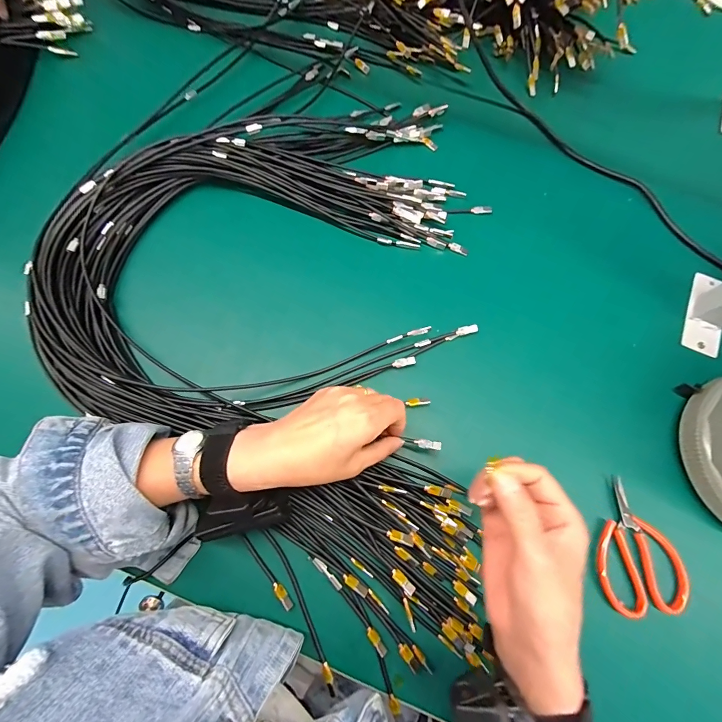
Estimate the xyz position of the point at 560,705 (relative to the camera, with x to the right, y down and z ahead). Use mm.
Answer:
(118, 204, 196)

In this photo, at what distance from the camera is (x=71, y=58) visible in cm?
52.5

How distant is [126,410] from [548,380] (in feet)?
1.43

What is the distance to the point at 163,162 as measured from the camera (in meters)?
0.41

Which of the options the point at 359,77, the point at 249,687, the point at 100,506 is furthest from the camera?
the point at 359,77

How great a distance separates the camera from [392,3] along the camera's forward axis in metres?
0.51

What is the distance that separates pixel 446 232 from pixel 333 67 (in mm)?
309

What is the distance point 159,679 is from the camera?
19.2cm

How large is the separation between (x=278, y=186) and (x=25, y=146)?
0.39 meters

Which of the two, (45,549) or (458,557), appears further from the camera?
(458,557)

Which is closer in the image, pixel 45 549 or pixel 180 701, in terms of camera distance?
pixel 180 701

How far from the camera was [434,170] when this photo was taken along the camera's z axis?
1.498 feet

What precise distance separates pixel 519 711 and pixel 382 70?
694mm

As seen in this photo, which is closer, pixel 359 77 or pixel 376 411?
pixel 376 411

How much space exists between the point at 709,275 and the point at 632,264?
87 mm

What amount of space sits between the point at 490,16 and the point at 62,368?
711 millimetres

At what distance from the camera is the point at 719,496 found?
0.30m

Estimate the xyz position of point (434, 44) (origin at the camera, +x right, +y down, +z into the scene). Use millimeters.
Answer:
(106, -446, 512)

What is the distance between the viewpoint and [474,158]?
0.46 metres

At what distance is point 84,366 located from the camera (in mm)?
341

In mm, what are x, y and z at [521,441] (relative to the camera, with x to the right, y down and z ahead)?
(187, 94, 396)

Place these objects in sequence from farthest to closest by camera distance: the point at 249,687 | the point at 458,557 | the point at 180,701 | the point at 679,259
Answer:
the point at 679,259, the point at 458,557, the point at 249,687, the point at 180,701

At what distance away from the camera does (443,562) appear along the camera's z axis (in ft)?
0.99
